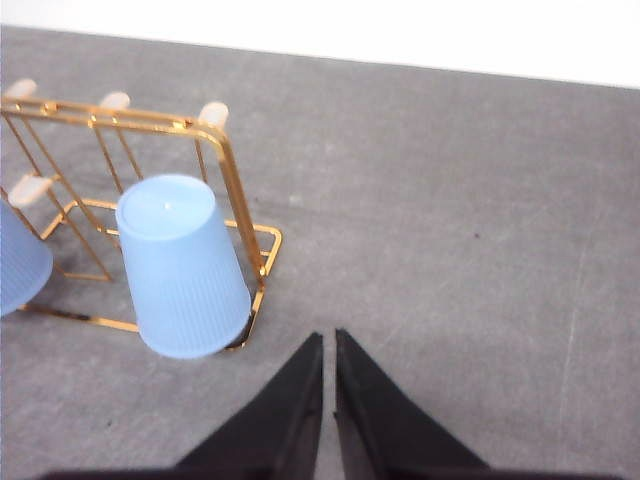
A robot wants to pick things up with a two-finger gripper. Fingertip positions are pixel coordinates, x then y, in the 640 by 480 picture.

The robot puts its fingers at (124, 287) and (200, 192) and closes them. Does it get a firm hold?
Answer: No

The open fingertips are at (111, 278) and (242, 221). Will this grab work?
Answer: Yes

